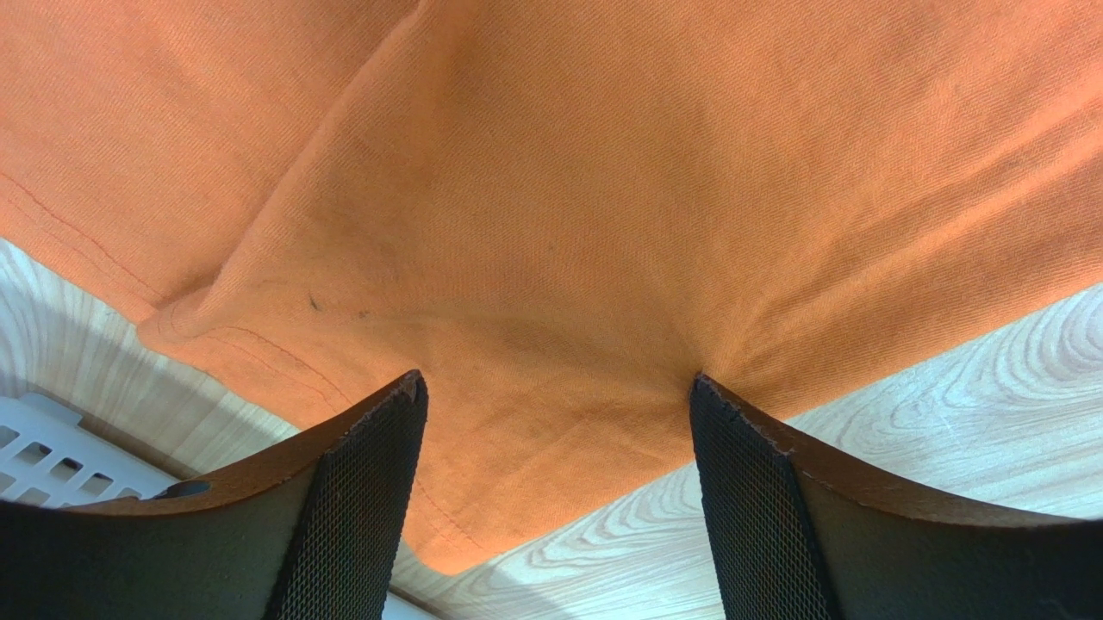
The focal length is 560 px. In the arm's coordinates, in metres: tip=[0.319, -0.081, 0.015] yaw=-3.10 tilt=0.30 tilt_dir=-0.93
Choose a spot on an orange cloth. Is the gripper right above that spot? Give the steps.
Orange cloth: pixel (564, 201)
Going straight down, the gripper lands at: (557, 385)
Offset right in the picture ≈ 0.002 m
Offset up in the picture ≈ 0.053 m
Picture right, in the arm's axes = (cos(yaw), sin(yaw)) = (cos(-3.10), sin(-3.10)) = (-0.999, -0.042)
Picture up, in the arm's axes = (-sin(yaw), cos(yaw)) = (0.042, -0.999)
Move = offset right · picture right + offset up · picture up = 0.002 · (-0.999, -0.042) + 0.053 · (0.042, -0.999) = (0.000, -0.053) m
New position = tip + move = (0.319, -0.081) + (0.000, -0.053) = (0.319, -0.134) m
Length of the move = √(0.000² + (-0.053)²) = 0.053 m
Lined up (within 0.02 m)? 0.053 ≥ 0.02, so no
